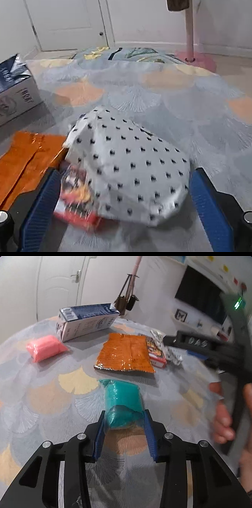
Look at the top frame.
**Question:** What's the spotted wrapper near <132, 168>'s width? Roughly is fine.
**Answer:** ~9 centimeters

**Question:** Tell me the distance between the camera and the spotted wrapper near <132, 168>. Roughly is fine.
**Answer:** ~14 centimeters

